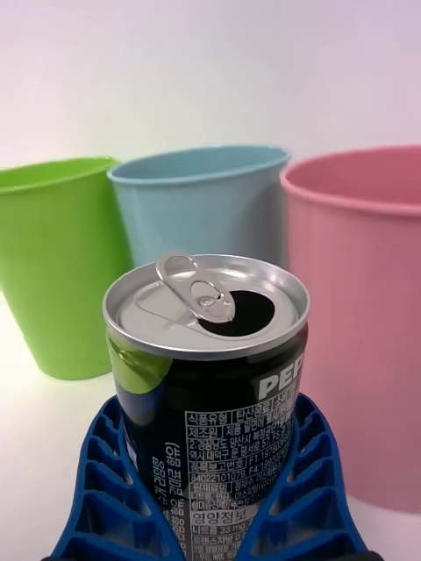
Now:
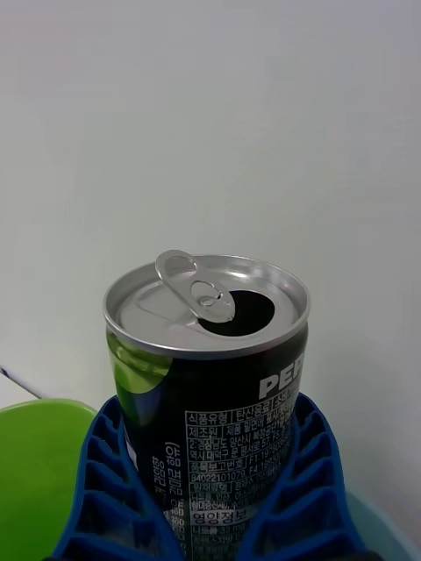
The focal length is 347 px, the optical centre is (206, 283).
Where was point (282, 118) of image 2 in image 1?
out of view
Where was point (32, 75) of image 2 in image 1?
out of view
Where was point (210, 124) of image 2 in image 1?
out of view
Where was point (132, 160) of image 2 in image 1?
out of view
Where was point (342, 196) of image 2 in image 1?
out of view
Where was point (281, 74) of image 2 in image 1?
out of view
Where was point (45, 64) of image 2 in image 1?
out of view
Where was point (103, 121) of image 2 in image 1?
out of view
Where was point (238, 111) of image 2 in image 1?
out of view
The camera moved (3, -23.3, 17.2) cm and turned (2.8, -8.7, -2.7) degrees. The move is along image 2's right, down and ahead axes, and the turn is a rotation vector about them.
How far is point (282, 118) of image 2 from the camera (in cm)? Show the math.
Match in image 1: out of view, so can't triangulate
Depth ≈ 18.1 cm
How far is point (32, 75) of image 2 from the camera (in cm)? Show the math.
Match in image 1: out of view, so can't triangulate
Depth ≈ 26.3 cm
